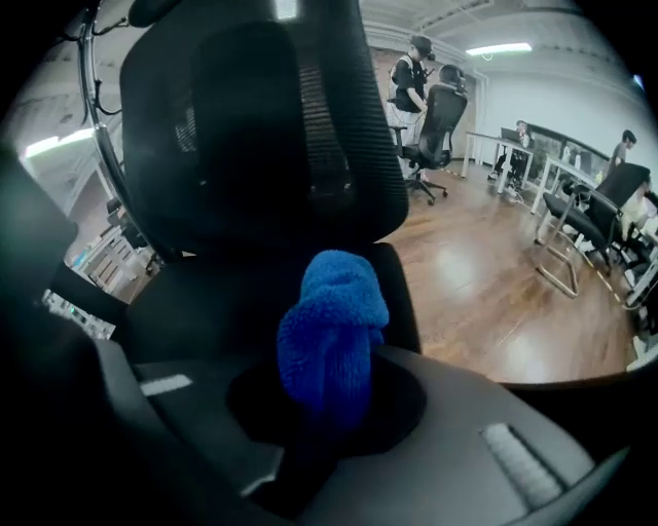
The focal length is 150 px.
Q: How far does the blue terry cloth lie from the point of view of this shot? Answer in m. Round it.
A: Roughly 0.07 m
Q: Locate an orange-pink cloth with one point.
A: Not visible
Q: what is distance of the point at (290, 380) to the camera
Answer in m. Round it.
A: Roughly 0.06 m
